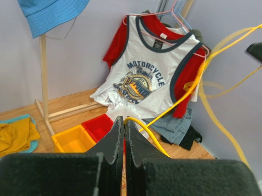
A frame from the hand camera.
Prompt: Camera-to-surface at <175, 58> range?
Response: 74.0 centimetres

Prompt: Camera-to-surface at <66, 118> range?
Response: 79.1 centimetres

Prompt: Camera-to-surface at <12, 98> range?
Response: 72.1 centimetres

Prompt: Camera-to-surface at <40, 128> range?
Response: 72.0 centimetres

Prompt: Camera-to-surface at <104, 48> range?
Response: 86.7 centimetres

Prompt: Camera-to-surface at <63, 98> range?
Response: 87.8 centimetres

